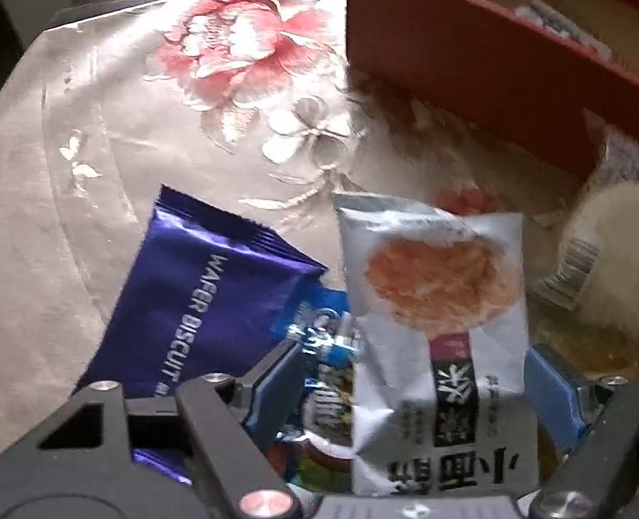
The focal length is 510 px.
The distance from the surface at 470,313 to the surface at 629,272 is 2.3 in.
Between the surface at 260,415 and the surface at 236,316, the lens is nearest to the surface at 260,415.
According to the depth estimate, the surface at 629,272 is 5.8 in from the camera.
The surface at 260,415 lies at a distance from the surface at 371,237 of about 2.9 in.
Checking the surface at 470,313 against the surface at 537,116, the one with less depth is the surface at 470,313.
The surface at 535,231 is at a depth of 7.8 in.
